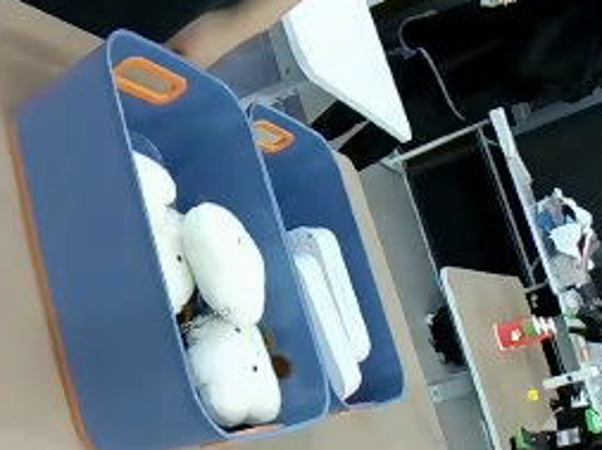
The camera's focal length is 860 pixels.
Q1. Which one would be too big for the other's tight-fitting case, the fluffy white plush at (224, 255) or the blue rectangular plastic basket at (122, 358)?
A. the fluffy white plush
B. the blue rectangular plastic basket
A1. B. the blue rectangular plastic basket

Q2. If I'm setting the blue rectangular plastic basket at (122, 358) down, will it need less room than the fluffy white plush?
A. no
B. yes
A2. A. no

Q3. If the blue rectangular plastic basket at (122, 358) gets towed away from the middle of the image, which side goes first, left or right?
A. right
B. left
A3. B. left

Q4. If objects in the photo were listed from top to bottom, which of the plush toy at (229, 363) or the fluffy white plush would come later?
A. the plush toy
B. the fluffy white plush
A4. A. the plush toy

